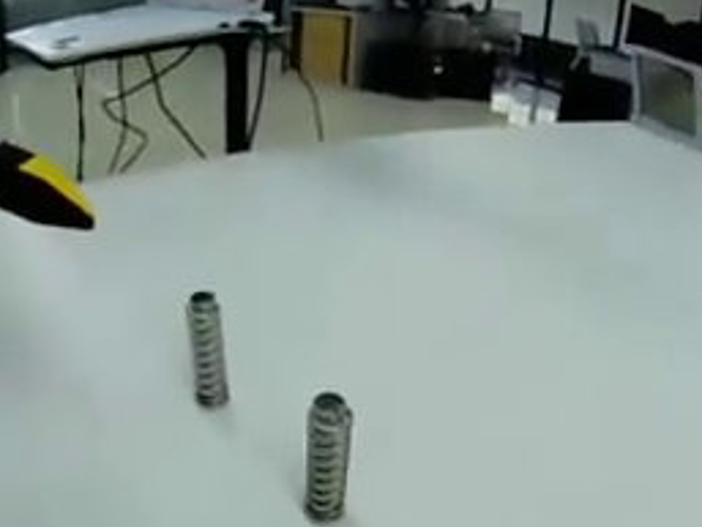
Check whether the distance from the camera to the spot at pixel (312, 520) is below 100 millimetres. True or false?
false

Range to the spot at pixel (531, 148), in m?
The depth is 0.774 metres.

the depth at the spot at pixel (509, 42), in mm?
About 4875 millimetres.

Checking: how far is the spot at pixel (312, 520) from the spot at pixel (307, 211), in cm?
Estimated: 32.6 centimetres.

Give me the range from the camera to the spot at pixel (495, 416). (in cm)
The camera is 27.4 centimetres from the spot at pixel (495, 416).

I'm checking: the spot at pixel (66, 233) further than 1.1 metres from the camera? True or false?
false

